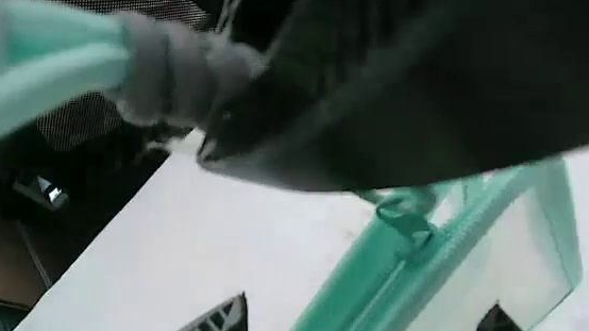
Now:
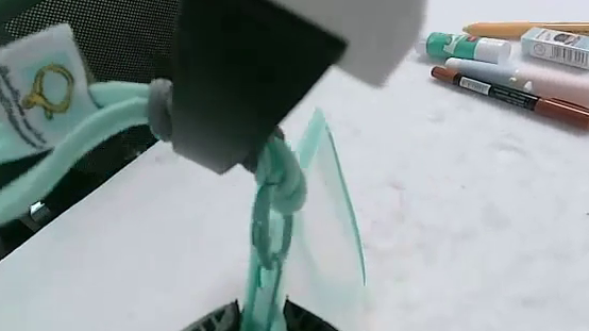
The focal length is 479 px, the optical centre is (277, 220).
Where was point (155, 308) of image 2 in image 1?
hidden
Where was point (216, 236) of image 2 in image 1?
[263, 254]
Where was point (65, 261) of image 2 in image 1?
[125, 288]
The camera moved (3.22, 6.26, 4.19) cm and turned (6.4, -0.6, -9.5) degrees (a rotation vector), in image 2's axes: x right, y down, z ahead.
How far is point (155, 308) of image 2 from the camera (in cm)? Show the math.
Same point in image 1: hidden, so can't triangulate
Depth ≈ 36.7 cm
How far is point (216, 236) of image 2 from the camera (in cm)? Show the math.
Same point in image 1: (263, 254)
Lens distortion: small
Without the rotation = (263, 254) rotated by (-6.4, 0.6, 9.5) degrees = (258, 306)
Disparity in y = 306 − 236 = 70 px
Pixels from centre = 306 − 220 = 86 px
Depth = (focal length × move down − pixels from centre × move ahead) / disparity = (479 × 6.26 − 86 × 4.19) / 70 = (2998.54 − 360.34) / 70 = 2638.2 / 70 = 37.7 cm
